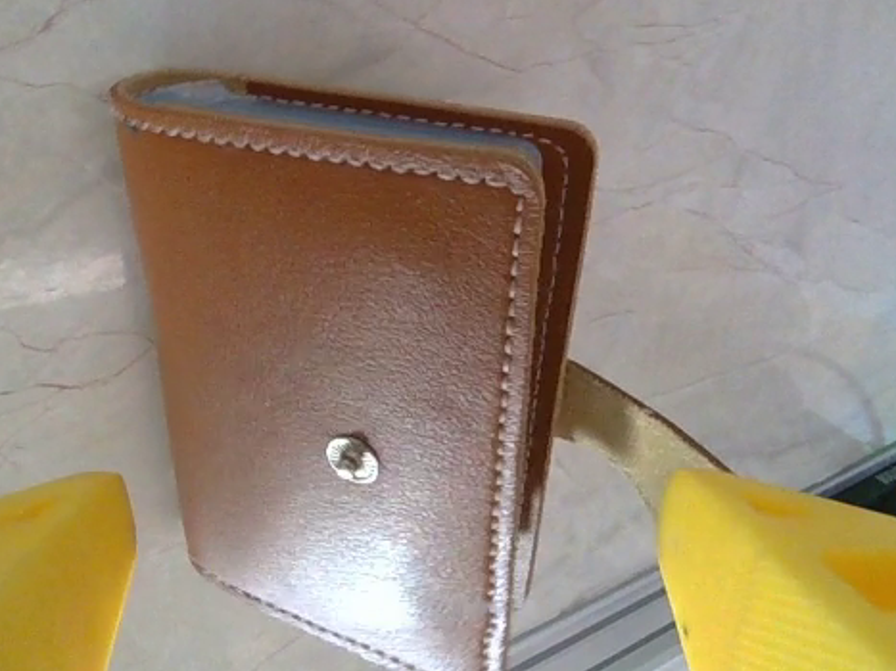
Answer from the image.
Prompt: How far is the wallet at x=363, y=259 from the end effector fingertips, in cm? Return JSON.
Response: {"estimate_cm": 3.2}

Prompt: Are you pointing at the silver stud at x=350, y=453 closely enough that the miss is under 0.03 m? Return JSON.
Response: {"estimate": true}

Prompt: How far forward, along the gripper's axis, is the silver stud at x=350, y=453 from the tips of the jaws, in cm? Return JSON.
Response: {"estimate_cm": 2.3}

